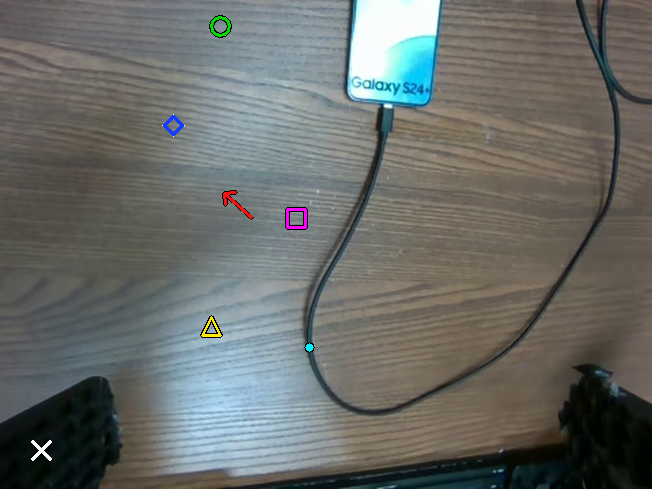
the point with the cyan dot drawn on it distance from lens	403 millimetres
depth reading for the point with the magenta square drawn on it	373 millimetres
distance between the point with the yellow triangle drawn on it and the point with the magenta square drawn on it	117 millimetres
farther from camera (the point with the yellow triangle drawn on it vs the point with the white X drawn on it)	the point with the yellow triangle drawn on it
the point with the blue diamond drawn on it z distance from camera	328 millimetres
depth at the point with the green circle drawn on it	322 millimetres
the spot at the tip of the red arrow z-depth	351 millimetres
